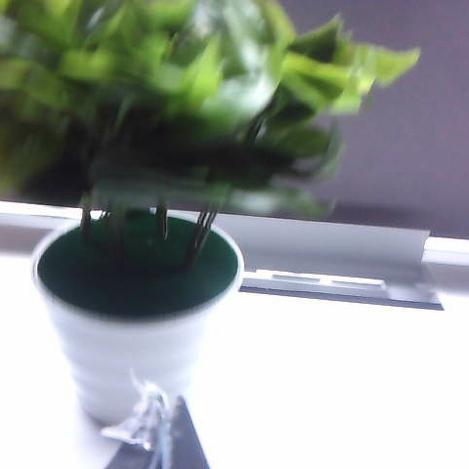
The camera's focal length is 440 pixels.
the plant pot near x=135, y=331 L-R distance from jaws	Left by 1.6 in
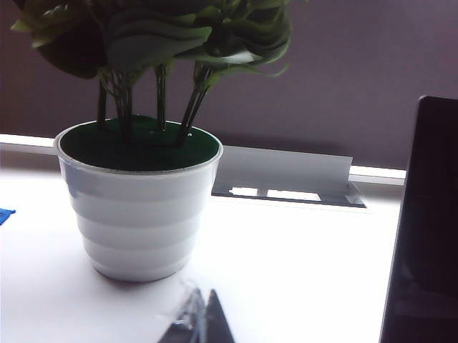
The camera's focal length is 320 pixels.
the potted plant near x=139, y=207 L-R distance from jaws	Left by 2.9 in
